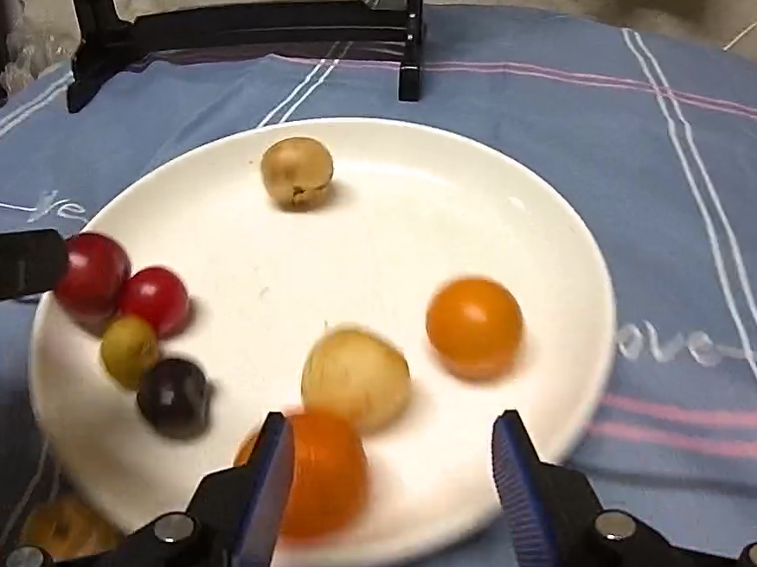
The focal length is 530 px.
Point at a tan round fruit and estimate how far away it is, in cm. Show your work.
Pixel: (353, 372)
Endpoints: (308, 356), (408, 401)
Size in pixels = √((408 − 308)² + (401 − 356)²) = 110 px
Actual size ≈ 3.8 cm
Distance = focal length × actual size / size in pixels = 530 × 3.8 / 110 = 18.3 cm
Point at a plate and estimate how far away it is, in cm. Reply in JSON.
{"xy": [426, 208], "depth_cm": 28.5}
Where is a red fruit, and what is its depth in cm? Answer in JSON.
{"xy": [99, 267], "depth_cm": 20.2}
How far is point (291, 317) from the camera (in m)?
0.237
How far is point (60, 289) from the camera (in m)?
0.199
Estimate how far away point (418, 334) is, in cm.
22.9
